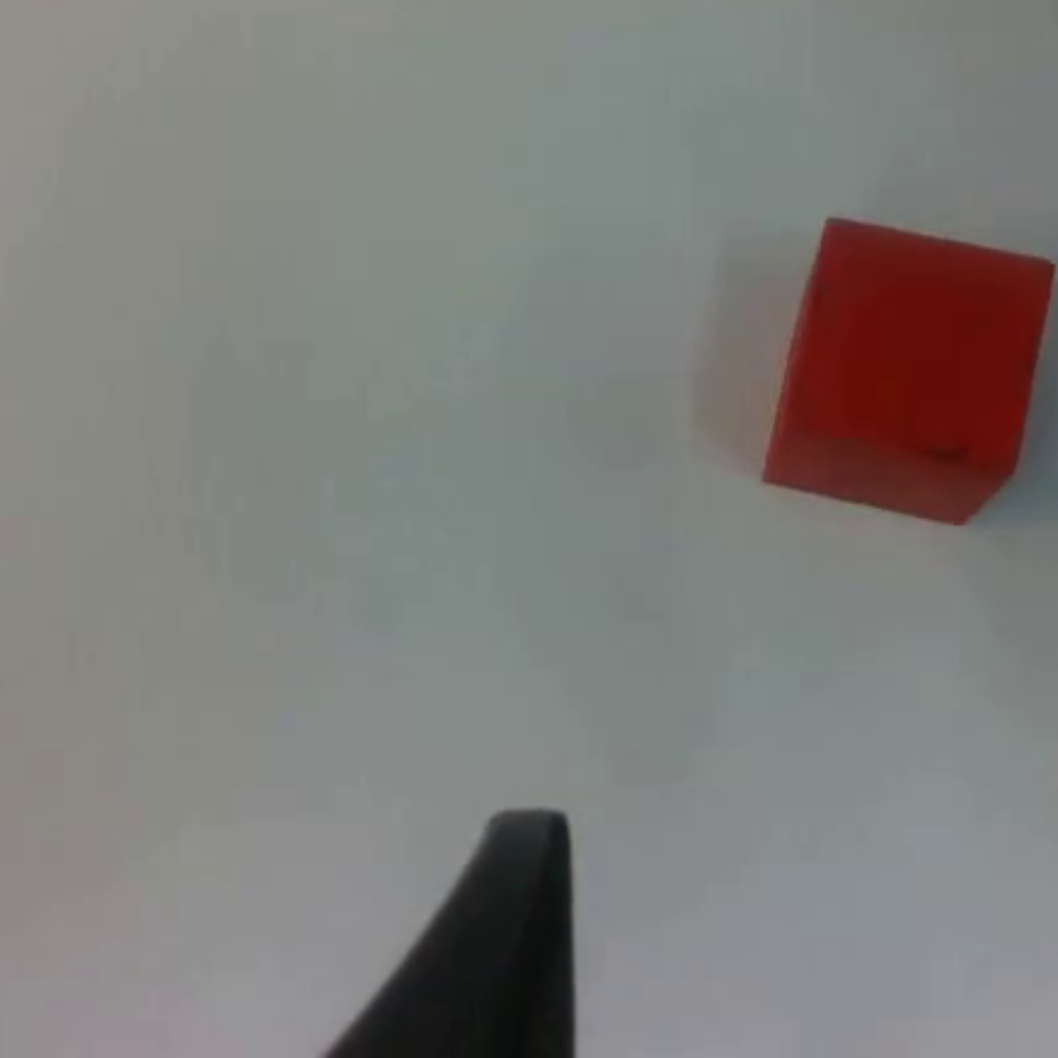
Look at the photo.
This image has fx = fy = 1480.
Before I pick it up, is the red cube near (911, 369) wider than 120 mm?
No

